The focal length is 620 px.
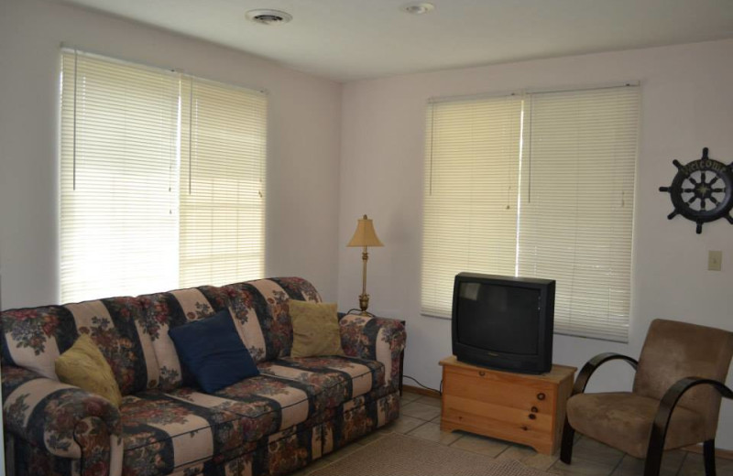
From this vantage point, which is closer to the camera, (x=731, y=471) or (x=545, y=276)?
(x=731, y=471)

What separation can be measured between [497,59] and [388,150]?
1157 millimetres

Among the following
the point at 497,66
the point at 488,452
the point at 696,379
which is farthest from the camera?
the point at 497,66

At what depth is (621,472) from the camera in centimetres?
346

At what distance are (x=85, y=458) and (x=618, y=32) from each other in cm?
347

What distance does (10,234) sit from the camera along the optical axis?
3105mm

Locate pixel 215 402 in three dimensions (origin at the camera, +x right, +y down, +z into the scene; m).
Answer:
(-0.74, 0.81, 3.03)

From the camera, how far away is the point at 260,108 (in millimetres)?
4488

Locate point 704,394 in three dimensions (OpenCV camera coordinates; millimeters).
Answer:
(1795, 830, 3279)

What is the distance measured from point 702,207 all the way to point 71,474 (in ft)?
12.0

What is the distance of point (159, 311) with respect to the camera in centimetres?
338

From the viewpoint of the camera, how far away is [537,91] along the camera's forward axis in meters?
4.30

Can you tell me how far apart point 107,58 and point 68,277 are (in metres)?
1.25

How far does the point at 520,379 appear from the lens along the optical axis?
3.74m

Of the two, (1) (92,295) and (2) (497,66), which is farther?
(2) (497,66)

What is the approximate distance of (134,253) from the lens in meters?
3.65

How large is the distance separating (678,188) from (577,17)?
1.29 m

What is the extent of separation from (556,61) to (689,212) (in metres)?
1.33

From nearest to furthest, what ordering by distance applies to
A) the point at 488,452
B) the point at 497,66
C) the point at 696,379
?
the point at 696,379 < the point at 488,452 < the point at 497,66

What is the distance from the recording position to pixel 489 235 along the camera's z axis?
453cm

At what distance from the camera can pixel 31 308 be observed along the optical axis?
302cm

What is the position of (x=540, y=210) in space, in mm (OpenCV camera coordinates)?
(1217, -196, 4324)

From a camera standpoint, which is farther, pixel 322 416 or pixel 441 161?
pixel 441 161
